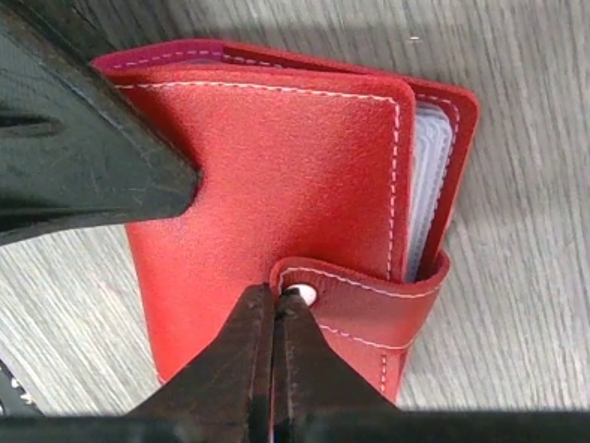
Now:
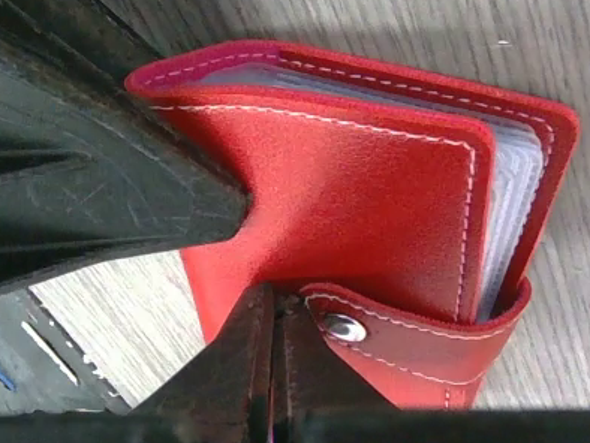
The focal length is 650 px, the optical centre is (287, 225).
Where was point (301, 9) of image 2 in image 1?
[243, 11]
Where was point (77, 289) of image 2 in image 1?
[10, 303]
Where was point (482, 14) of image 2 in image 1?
[397, 13]
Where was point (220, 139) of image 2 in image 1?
[174, 116]
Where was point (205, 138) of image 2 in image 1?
[161, 115]
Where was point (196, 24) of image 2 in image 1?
[148, 26]
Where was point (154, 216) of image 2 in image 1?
[113, 184]
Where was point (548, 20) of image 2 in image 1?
[450, 18]
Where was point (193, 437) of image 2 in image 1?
on the gripper
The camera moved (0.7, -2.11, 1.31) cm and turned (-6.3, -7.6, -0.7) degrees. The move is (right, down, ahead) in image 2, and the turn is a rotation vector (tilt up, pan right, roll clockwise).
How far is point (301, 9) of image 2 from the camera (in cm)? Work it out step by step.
In image 1: (243, 11)
Lens distortion: small
Corrected for the turn = (243, 11) rotated by (6.3, 7.6, 0.7) degrees = (333, -72)
Shift in y = -72 − 9 = -81 px
Pixels from centre = -72 − 225 = -297 px
Depth = (focal length × move down − pixels from centre × move ahead) ÷ shift = (650 × (-2.11) − (-297) × 1.31) ÷ (-81) = (-1371.5 − (-389.07)) ÷ (-81) = -982.43 ÷ (-81) = 12.1 cm
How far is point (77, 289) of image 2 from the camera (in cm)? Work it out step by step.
In image 1: (10, 303)
Lens distortion: small
Corrected for the turn = (10, 303) rotated by (6.3, 7.6, 0.7) degrees = (108, 226)
Shift in y = 226 − 289 = -63 px
Pixels from centre = 226 − 225 = 1 px
Depth = (focal length × move down − pixels from centre × move ahead) ÷ shift = (650 × (-2.11) − 1 × 1.31) ÷ (-63) = (-1371.5 − 1.31) ÷ (-63) = -1372.81 ÷ (-63) = 21.8 cm
